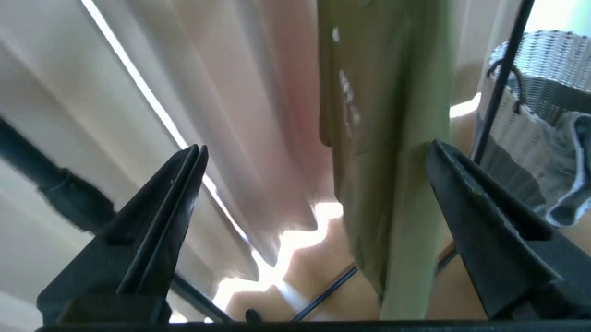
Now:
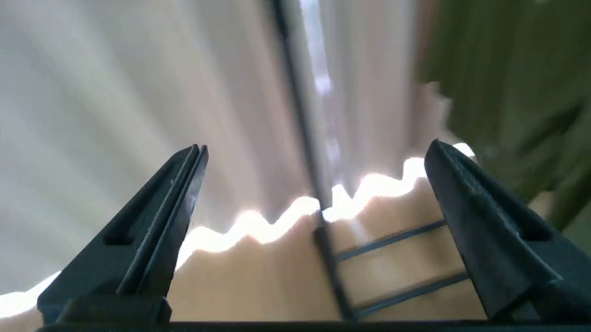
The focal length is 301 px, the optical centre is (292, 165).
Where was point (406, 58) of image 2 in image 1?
[273, 147]
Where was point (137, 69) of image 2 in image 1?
out of view
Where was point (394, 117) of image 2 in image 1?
[282, 193]
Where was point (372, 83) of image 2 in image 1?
[248, 176]
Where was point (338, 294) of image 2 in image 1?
out of view
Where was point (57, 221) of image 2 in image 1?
out of view
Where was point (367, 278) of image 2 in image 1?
out of view
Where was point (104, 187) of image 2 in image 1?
out of view
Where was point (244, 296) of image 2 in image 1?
out of view
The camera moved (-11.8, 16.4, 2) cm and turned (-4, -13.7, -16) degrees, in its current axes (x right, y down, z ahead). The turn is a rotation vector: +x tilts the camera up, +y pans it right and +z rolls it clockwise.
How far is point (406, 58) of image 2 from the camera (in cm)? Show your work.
Match in image 1: (273, 147)
Lens distortion: small
Corrected for the turn = (273, 147) rotated by (4, 13.7, 16) degrees = (354, 131)
Disparity in y = 131 − 58 = 73 px
Pixels from centre = 131 − 165 = -34 px
Depth = (focal length × move down − pixels from centre × move ahead) ÷ disparity = (301 × 16.4 − (-34) × 2) ÷ 73 = (4936.4 − (-68)) ÷ 73 = 5004.4 ÷ 73 = 68.6 cm
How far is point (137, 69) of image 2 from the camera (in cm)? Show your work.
Match in image 1: out of view, so can't triangulate
Estimated depth ≈ 54.5 cm
